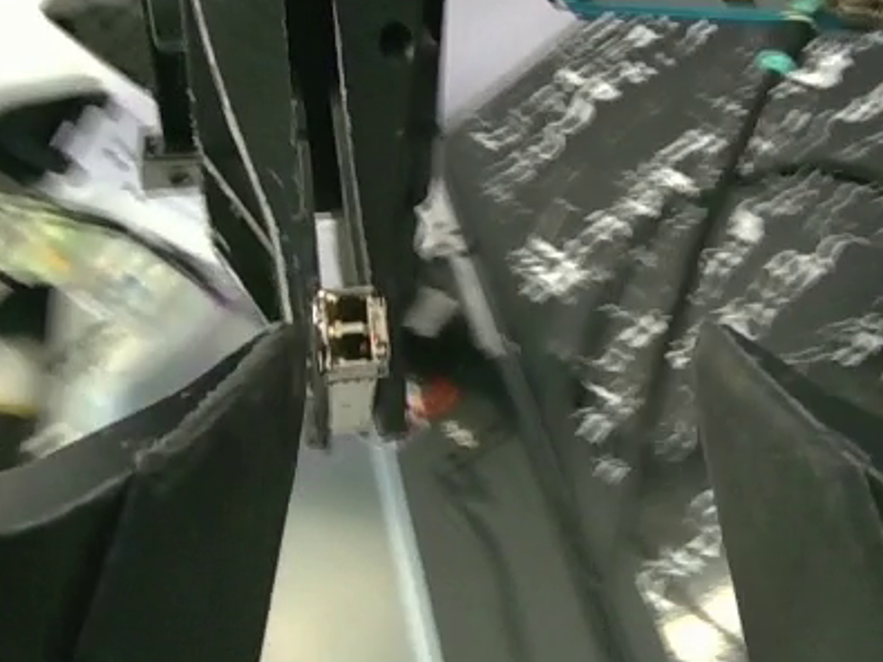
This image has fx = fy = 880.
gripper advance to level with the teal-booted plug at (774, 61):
0.163 meters
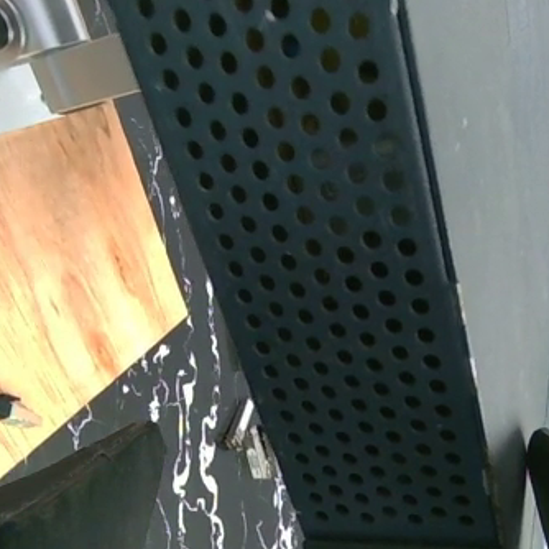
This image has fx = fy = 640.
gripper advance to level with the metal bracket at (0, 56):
0.257 meters
